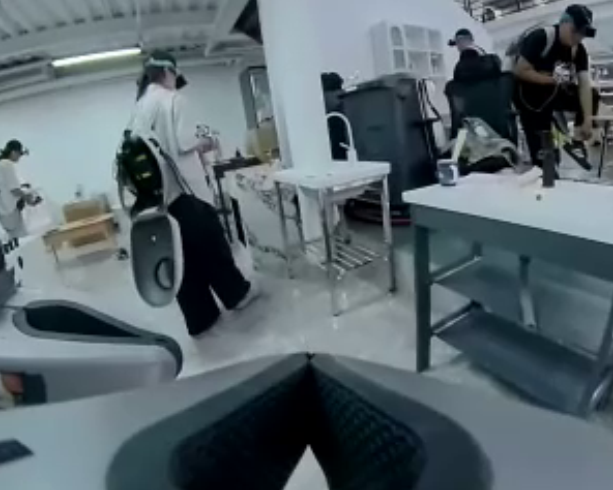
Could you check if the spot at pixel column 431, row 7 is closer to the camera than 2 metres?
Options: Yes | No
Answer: No
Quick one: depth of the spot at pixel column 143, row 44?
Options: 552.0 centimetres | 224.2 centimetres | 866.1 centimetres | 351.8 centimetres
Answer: 351.8 centimetres
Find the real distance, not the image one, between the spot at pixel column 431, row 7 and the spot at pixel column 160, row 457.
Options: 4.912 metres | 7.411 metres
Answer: 4.912 metres
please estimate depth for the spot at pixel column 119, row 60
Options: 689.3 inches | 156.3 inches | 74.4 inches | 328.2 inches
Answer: 156.3 inches
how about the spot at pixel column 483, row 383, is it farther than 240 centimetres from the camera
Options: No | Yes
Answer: No
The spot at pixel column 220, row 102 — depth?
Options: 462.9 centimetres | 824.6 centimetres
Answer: 462.9 centimetres
